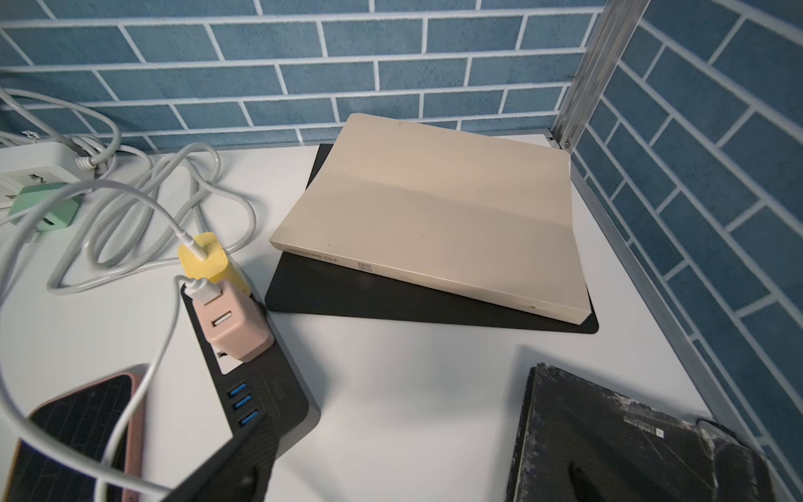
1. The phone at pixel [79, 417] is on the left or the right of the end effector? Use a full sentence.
To center on the phone at pixel [79, 417], the arm must translate left.
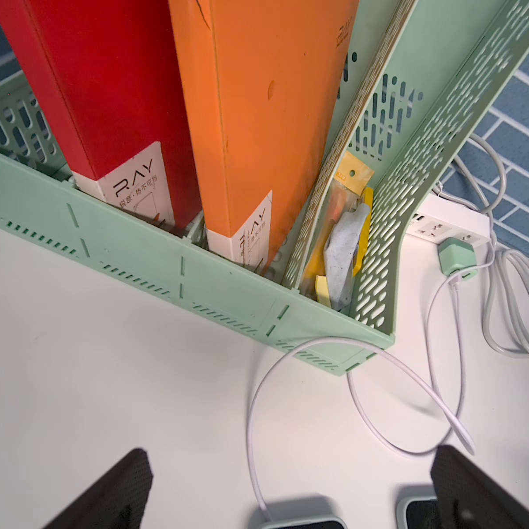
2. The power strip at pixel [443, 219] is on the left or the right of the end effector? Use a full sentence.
To center on the power strip at pixel [443, 219], the arm must translate right.
